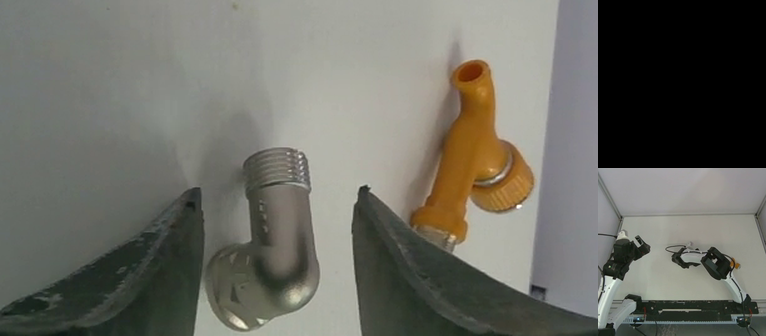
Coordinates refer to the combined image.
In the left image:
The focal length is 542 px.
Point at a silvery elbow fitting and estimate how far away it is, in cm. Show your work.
Pixel: (269, 258)
Endpoints: (248, 158), (266, 323)
Size in pixels = sqrt((266 - 248)^2 + (323 - 158)^2) = 166 px
True size: about 4.7 cm
Distance = focal length * true size / size in pixels = 542 * 4.7 / 166 = 15.3 cm
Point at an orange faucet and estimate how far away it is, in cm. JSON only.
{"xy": [468, 154], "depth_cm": 28.2}
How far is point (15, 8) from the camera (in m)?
0.11
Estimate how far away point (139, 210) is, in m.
0.14
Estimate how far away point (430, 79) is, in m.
0.28
